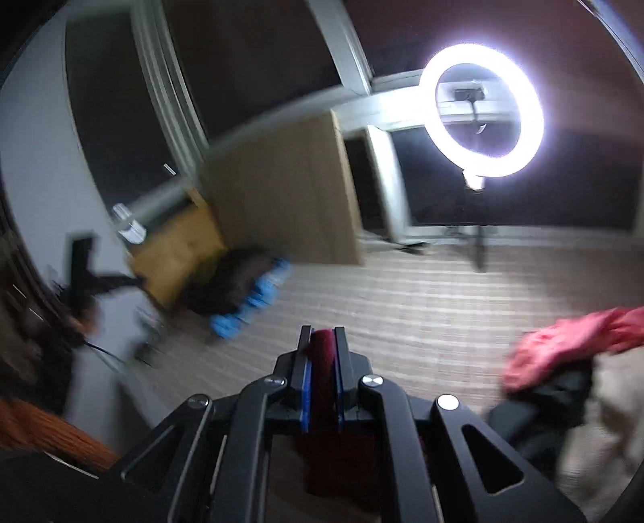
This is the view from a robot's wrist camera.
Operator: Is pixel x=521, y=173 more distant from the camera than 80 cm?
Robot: no
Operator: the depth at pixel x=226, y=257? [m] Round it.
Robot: 0.71 m.
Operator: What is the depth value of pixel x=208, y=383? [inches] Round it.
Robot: 18 in, roughly.
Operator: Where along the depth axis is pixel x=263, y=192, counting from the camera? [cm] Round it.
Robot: 71 cm, roughly.
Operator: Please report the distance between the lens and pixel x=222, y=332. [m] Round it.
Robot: 0.56 m from the camera.
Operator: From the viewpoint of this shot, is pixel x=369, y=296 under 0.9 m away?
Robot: yes
